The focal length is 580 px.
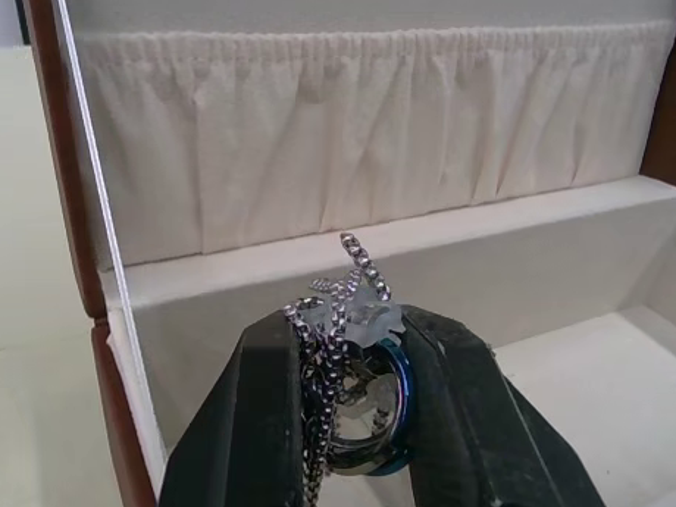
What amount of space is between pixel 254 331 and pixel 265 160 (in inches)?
3.37

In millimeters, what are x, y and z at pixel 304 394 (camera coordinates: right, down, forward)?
(-5, 21, 85)

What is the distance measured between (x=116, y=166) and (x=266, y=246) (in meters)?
0.048

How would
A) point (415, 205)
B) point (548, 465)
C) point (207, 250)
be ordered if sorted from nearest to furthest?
point (548, 465), point (207, 250), point (415, 205)

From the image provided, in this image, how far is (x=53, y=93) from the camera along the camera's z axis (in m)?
0.122

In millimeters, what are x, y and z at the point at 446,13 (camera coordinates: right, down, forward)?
(32, -71, 175)

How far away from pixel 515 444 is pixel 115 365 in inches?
3.75

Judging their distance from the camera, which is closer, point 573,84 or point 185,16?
point 185,16

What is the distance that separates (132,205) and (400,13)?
0.092 metres

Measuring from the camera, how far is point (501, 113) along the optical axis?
0.641ft

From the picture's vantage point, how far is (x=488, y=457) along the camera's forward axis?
0.205 feet

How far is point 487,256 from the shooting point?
0.602 feet

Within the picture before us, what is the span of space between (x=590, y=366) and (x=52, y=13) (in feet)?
0.651

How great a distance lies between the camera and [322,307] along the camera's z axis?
0.092 metres

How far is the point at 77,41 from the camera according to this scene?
130 millimetres

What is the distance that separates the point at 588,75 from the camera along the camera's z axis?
208mm

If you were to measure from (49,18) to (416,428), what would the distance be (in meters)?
0.108

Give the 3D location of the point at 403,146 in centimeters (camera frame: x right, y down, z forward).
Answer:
(2.0, -3.3, 18.1)

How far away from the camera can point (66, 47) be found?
0.121 metres

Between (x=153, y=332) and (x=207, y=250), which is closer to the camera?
(x=153, y=332)

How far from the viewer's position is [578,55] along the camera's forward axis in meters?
0.202

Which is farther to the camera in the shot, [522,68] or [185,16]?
[522,68]

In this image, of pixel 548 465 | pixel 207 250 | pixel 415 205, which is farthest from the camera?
pixel 415 205
